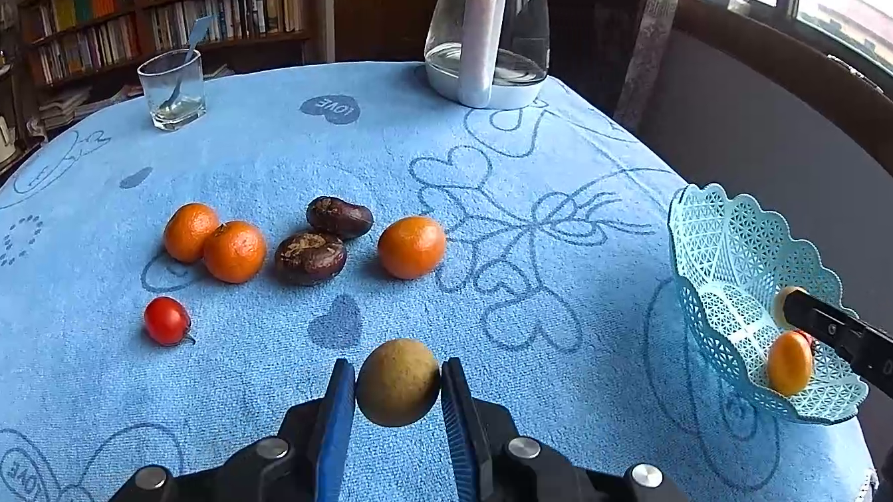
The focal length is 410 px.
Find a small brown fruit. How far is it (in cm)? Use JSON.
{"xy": [307, 257], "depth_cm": 23.0}
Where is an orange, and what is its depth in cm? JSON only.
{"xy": [410, 245], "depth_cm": 23.5}
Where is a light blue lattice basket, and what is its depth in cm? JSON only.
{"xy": [735, 254], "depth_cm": 26.1}
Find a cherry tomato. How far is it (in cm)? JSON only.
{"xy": [167, 320], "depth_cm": 19.4}
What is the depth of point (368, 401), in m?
0.120
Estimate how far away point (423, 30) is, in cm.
166.9
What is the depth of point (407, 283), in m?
0.248
